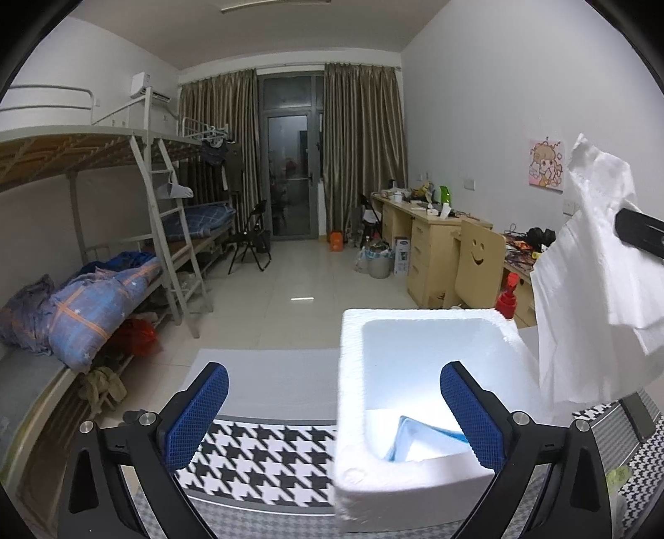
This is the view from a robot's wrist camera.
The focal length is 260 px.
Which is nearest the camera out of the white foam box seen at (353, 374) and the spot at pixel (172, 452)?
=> the spot at pixel (172, 452)
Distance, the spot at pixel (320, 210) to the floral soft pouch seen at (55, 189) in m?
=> The camera can't see the floral soft pouch from here.
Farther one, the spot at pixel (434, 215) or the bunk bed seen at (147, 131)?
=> the spot at pixel (434, 215)
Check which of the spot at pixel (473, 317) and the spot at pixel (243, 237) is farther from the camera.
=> the spot at pixel (243, 237)
